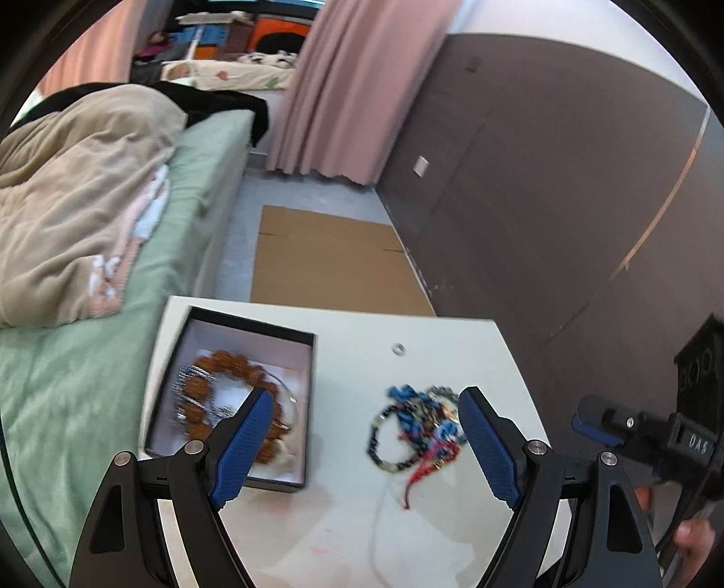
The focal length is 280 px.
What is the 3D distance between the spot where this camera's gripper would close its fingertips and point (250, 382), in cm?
12.7

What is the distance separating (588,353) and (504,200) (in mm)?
537

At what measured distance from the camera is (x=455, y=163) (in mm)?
982

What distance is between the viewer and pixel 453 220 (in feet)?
3.285

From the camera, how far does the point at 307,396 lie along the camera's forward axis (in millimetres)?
179

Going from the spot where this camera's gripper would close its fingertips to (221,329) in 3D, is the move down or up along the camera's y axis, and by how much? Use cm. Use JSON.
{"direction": "up", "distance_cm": 2.3}

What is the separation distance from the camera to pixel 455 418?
0.883ft

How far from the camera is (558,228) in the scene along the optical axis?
0.589 meters

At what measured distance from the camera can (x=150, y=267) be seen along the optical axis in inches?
10.37

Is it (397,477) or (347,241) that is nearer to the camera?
(397,477)

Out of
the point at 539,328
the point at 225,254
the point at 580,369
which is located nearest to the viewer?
the point at 580,369

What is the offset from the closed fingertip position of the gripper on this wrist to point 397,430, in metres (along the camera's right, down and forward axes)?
(0.031, 0.074, 0.114)

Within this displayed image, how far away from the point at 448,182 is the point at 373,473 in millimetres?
1119

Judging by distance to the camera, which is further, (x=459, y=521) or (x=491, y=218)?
(x=491, y=218)

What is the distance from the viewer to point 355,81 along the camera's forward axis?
1.051 m

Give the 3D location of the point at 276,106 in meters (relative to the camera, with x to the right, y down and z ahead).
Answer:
(-0.463, -1.103, 1.116)

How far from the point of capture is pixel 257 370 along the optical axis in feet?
0.716

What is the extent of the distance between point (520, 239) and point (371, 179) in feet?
3.701

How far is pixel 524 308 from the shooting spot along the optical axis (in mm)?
701

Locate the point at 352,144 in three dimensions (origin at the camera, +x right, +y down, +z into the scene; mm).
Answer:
(-69, -971, 1375)

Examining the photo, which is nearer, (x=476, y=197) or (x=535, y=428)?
(x=535, y=428)

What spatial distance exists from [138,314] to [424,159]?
1.337 metres

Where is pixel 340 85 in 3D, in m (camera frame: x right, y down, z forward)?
(-0.121, -1.167, 1.062)

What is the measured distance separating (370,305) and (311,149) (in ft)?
3.216

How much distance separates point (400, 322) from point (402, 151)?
141.3 centimetres

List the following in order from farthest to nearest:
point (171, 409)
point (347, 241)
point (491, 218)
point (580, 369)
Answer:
point (347, 241) > point (491, 218) > point (580, 369) > point (171, 409)

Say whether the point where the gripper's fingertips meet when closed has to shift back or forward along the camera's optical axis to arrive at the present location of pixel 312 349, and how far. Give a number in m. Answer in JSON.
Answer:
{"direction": "forward", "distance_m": 0.070}
